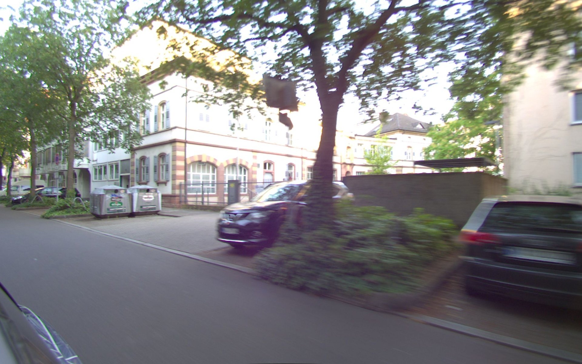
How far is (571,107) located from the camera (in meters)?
13.8

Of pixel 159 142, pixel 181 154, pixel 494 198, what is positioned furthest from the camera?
pixel 159 142

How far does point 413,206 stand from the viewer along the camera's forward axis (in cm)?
1021

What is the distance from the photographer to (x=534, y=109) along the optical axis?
14613 millimetres

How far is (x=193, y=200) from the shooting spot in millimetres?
21126

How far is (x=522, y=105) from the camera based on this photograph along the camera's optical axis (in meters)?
15.0

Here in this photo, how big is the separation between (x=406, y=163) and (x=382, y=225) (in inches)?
1613

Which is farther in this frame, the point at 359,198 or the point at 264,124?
the point at 264,124

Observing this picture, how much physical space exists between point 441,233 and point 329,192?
221 centimetres

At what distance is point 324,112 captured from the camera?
5838 mm

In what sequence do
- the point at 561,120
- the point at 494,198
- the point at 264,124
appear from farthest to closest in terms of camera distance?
the point at 264,124 > the point at 561,120 > the point at 494,198

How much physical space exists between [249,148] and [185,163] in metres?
6.14

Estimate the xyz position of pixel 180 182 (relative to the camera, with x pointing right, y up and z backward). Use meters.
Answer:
(-7.07, -0.12, -20.24)

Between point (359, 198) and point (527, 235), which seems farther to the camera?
point (359, 198)

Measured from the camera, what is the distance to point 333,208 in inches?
213

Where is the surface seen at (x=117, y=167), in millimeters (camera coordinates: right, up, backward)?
(-16172, 1261, -28979)

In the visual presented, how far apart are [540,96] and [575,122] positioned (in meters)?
1.83

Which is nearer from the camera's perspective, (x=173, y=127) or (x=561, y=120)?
(x=561, y=120)

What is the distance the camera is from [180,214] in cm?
1662

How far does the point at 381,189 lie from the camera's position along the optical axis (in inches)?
430

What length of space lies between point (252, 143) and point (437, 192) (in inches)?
697

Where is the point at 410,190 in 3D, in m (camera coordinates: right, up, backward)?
(4.22, -0.30, -10.25)

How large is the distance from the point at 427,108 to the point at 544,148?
925 cm
